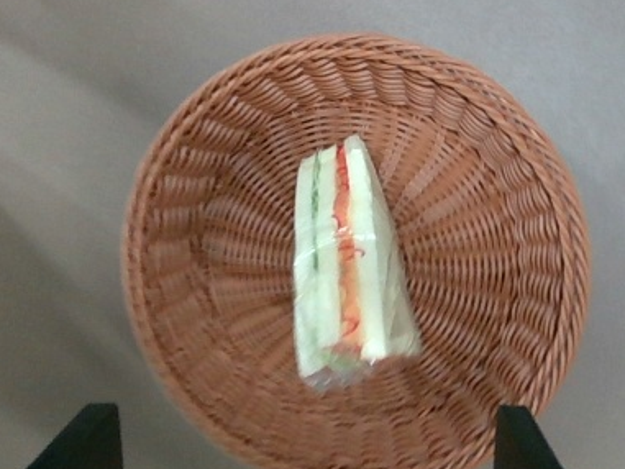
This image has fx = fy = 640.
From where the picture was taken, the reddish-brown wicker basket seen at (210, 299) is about 46.2 cm away.
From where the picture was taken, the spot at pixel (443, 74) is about 35.6 cm away.
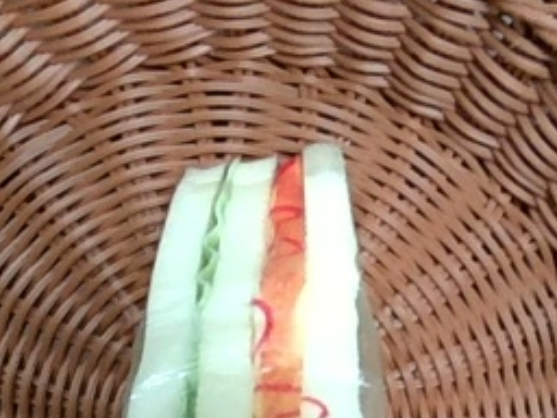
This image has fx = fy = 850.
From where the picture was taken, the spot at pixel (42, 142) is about 25.6 cm away.
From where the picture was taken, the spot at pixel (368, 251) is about 24.9 cm away.
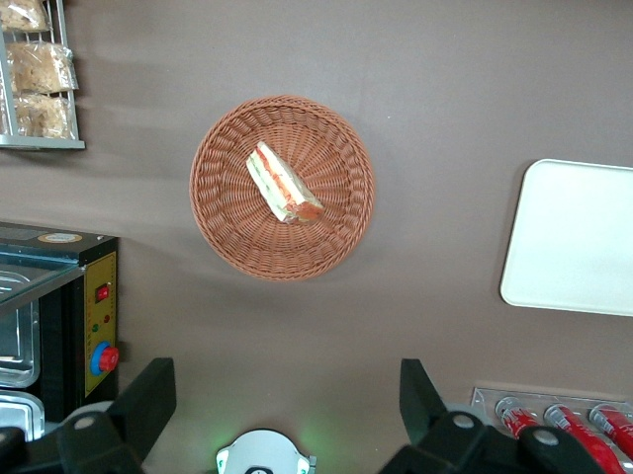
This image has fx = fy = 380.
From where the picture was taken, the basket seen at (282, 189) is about 55.3 cm away.
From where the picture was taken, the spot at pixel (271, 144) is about 63.0 cm away.
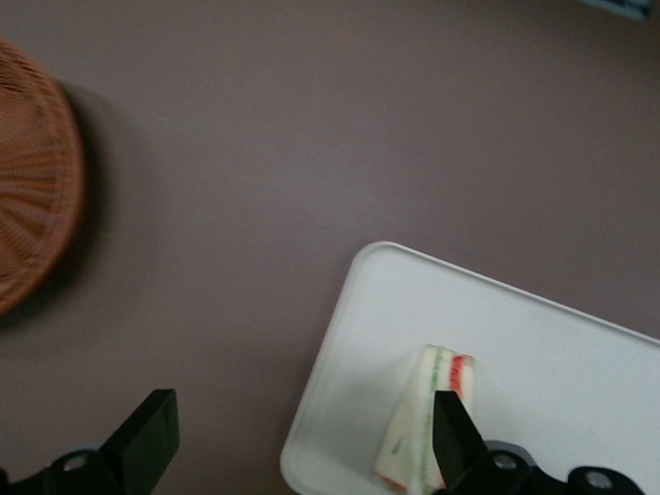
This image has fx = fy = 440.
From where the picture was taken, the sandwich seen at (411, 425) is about 36.5 cm away.
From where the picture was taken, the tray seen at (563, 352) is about 41.6 cm away.
